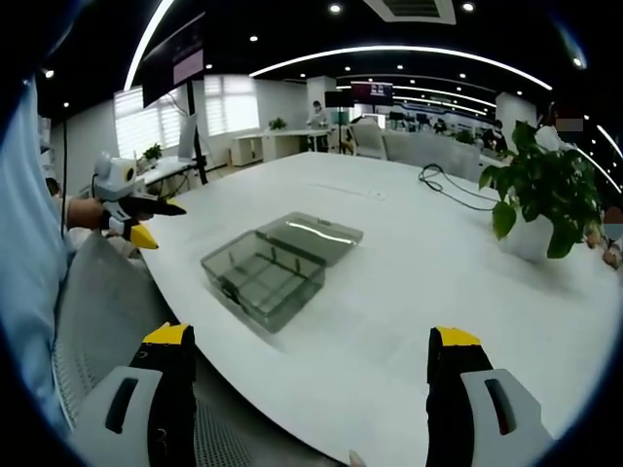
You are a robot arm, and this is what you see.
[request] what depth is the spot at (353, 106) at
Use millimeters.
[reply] 3001
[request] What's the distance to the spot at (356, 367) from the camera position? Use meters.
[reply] 0.188
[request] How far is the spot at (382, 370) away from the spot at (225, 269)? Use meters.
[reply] 0.281
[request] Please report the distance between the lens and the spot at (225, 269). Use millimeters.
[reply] 326
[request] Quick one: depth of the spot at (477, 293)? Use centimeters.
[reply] 24.9
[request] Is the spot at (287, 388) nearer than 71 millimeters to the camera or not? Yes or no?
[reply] No
